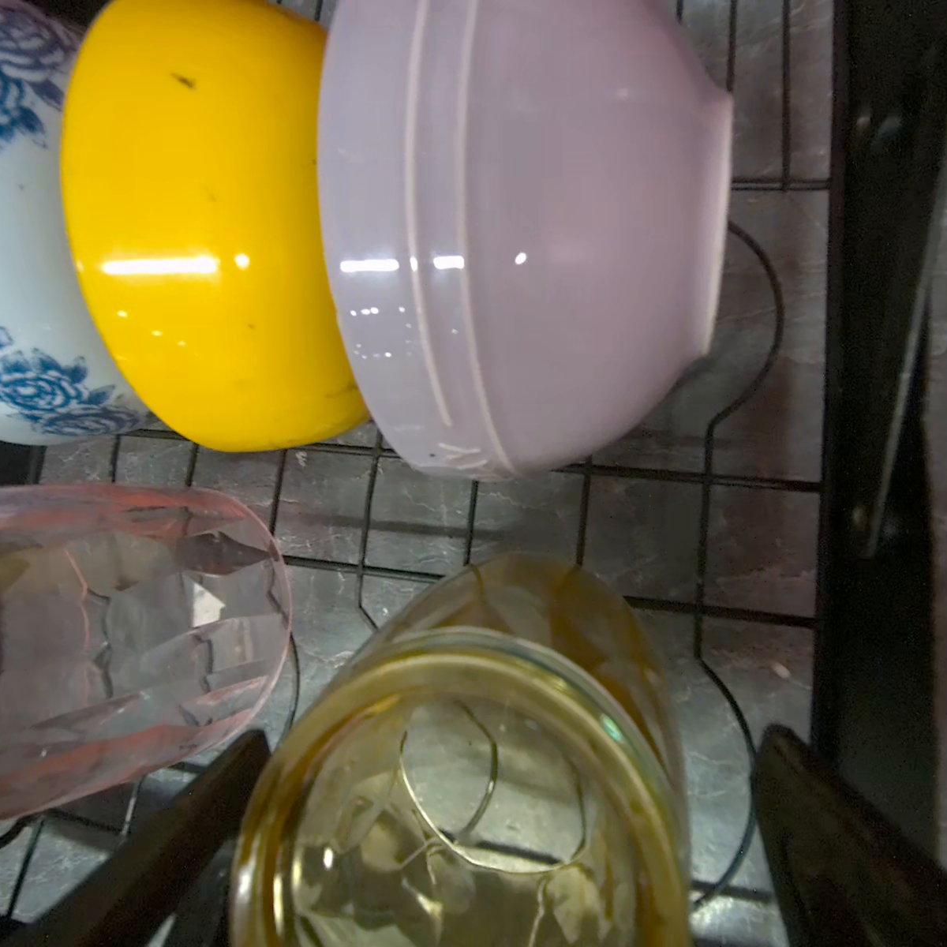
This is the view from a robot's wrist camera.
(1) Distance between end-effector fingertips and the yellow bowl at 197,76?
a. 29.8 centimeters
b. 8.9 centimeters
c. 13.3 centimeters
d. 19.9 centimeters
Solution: c. 13.3 centimeters
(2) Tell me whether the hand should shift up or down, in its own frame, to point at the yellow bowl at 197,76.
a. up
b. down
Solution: a. up
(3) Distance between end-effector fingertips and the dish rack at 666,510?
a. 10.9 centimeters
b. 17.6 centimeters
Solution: a. 10.9 centimeters
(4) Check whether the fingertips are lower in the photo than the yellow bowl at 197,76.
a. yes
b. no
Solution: a. yes
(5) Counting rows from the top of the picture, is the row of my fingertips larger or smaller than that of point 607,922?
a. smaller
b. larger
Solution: a. smaller
